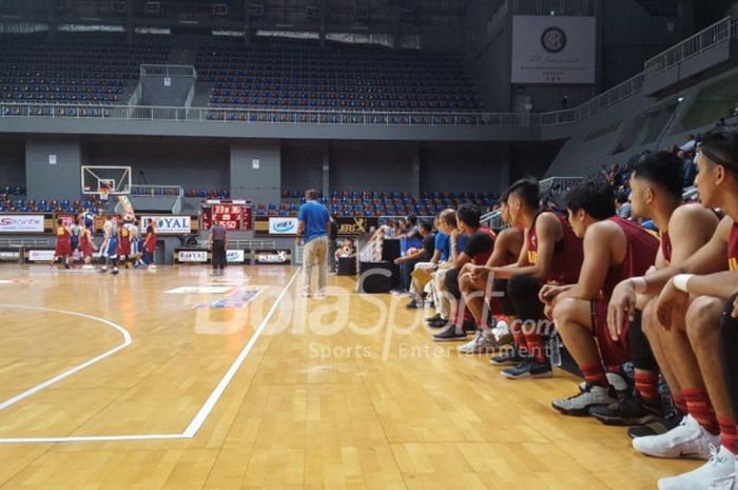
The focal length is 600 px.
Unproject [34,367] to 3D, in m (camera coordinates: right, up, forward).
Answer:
(-2.27, -0.83, 4.09)

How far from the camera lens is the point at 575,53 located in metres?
23.5

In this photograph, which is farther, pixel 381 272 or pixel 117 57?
pixel 117 57

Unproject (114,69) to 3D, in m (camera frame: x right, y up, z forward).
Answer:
(-11.82, 8.17, 28.05)

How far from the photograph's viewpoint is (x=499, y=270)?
3.98m

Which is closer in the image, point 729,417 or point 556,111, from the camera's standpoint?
point 729,417

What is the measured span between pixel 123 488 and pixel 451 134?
23499 millimetres

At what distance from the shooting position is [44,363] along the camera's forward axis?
4238 mm

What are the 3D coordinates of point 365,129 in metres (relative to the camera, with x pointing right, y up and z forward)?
(-0.15, 4.70, 24.47)

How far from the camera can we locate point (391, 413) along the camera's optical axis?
2984 mm

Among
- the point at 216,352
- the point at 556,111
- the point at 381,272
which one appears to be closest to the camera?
the point at 216,352

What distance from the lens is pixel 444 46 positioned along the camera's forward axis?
31672mm

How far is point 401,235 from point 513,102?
15.1m

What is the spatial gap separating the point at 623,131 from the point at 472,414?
18.5m

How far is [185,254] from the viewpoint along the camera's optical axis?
2150 cm

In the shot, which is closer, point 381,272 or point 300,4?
point 381,272

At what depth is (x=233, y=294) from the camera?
9586 millimetres

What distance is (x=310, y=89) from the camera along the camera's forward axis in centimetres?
2808

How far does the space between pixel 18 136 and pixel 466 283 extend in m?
25.1

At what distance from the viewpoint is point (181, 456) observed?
234cm

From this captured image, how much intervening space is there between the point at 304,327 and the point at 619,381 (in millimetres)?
3717

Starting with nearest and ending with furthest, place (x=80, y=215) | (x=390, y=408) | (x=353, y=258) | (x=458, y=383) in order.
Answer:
(x=390, y=408), (x=458, y=383), (x=353, y=258), (x=80, y=215)

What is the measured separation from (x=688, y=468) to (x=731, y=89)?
15.7 metres
